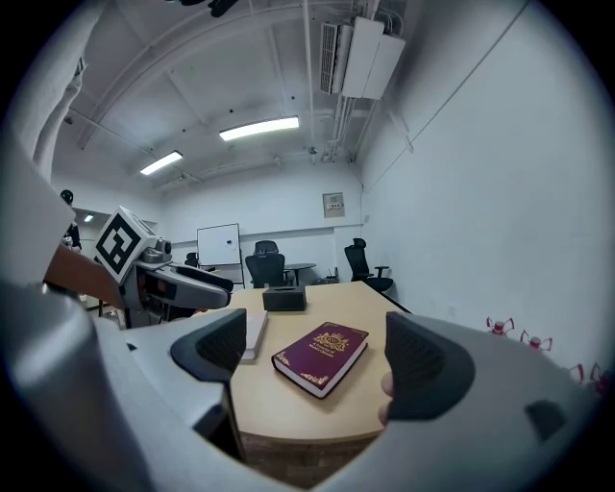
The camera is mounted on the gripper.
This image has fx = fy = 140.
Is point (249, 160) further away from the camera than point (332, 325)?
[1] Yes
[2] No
[1] Yes
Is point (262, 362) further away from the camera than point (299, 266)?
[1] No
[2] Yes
[1] No
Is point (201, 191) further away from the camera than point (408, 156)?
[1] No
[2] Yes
[2] Yes
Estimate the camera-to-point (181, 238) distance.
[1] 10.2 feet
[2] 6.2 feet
[1] 10.2 feet
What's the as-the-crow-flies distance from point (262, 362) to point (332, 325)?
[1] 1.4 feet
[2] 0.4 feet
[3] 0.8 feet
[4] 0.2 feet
[3] 0.8 feet
